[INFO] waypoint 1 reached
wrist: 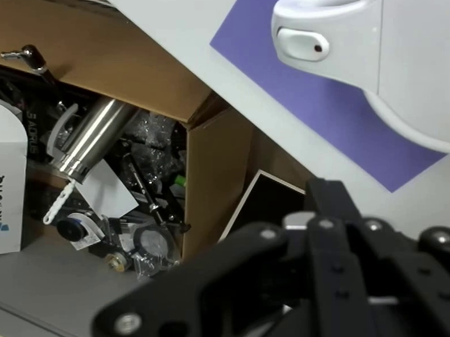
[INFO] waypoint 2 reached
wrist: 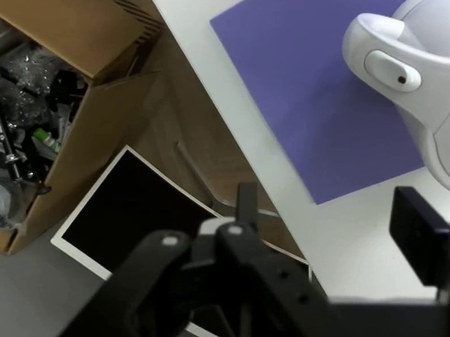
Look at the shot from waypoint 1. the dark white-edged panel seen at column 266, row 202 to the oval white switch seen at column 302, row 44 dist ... 1.043 m.
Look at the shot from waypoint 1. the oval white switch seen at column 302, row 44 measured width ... 0.016 m.
